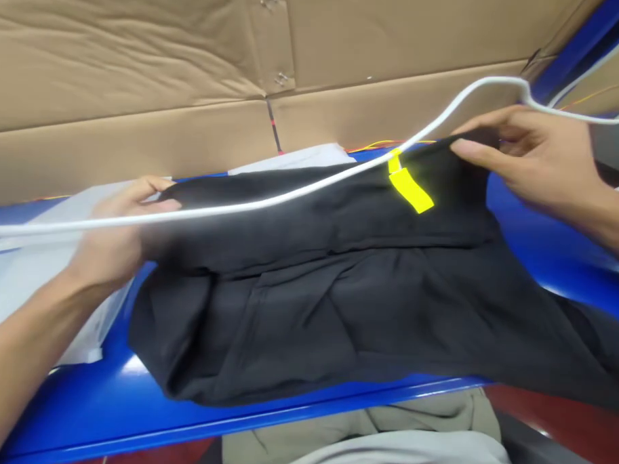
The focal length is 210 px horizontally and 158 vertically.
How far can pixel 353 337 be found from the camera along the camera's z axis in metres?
0.161

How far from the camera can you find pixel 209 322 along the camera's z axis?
0.552ft

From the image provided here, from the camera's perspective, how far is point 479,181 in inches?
8.86

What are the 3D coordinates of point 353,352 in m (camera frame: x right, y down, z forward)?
(0.029, 0.109, 0.150)

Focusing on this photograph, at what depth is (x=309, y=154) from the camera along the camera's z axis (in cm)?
33.0

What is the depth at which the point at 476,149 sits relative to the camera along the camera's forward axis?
192 mm

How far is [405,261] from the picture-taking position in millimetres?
211

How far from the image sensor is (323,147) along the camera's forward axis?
0.337 metres

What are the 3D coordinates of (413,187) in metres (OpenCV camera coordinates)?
(0.063, -0.037, 0.134)

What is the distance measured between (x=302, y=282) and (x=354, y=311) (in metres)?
0.051

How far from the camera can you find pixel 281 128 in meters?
0.318

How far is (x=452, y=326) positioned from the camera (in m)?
0.172

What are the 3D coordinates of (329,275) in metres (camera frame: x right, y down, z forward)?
(0.017, 0.052, 0.196)
